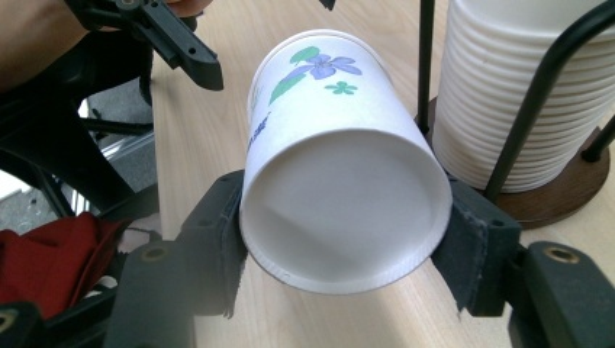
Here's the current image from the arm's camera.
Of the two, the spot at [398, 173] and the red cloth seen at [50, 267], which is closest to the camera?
spot at [398, 173]

